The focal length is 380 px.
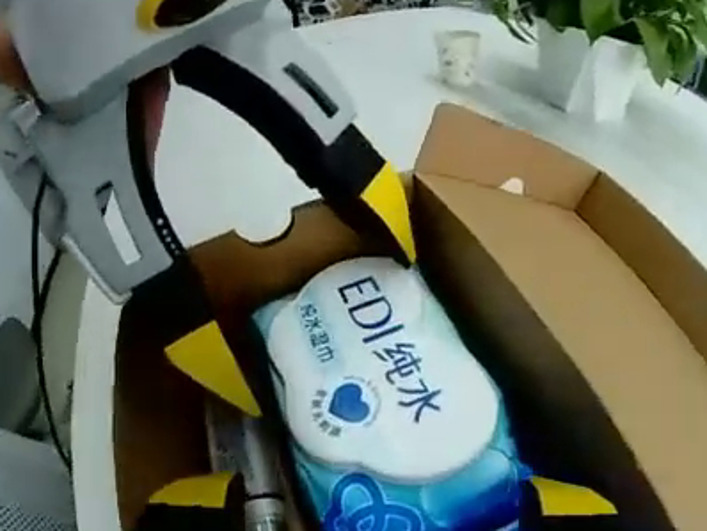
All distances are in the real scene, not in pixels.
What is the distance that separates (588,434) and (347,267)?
128 mm

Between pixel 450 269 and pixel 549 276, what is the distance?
0.045 meters

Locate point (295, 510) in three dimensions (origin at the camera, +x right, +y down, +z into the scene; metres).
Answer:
(-0.029, 0.114, 0.147)

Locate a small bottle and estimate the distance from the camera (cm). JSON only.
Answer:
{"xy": [260, 530], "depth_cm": 12.8}

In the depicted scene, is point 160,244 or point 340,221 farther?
point 340,221

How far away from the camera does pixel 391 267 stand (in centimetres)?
17.6

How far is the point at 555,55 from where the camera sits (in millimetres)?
385

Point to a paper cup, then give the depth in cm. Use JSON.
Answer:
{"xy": [457, 55], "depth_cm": 47.4}

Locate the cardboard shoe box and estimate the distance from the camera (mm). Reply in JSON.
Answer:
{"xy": [647, 343], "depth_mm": 129}

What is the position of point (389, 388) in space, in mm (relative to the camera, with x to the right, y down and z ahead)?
(13, 44, 128)

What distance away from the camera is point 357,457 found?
11.2 cm

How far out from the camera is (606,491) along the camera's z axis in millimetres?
83

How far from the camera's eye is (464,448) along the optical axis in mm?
109

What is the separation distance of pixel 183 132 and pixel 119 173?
0.521m

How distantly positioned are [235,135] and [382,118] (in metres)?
0.199

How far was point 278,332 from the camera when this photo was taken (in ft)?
0.515

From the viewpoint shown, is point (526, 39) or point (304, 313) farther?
point (526, 39)

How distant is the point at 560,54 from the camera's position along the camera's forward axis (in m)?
0.374

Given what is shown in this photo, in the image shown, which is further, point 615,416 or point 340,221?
point 340,221

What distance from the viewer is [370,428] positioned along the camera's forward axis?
11.8 cm
